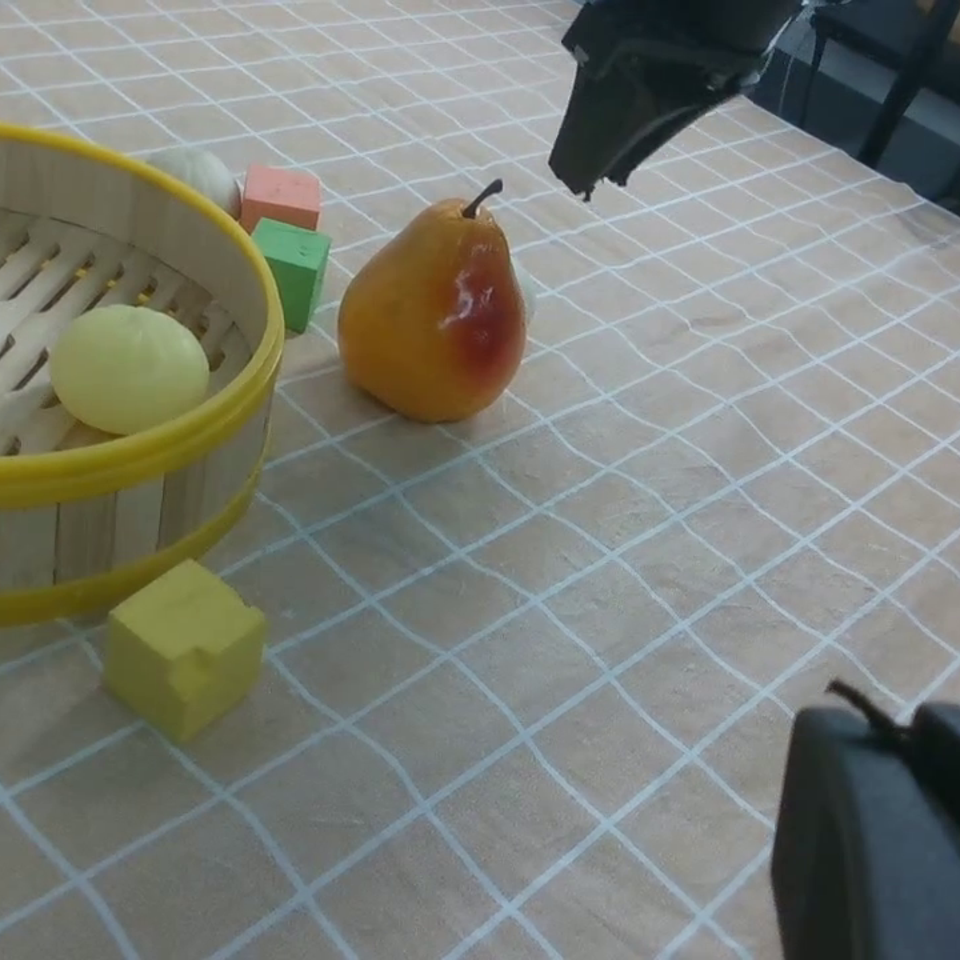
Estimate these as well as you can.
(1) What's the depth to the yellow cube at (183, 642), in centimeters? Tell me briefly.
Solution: The range from the camera to the yellow cube at (183, 642) is 36.4 centimeters.
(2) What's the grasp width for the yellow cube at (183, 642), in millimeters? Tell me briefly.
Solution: The estimated width of the yellow cube at (183, 642) is 52 millimeters.
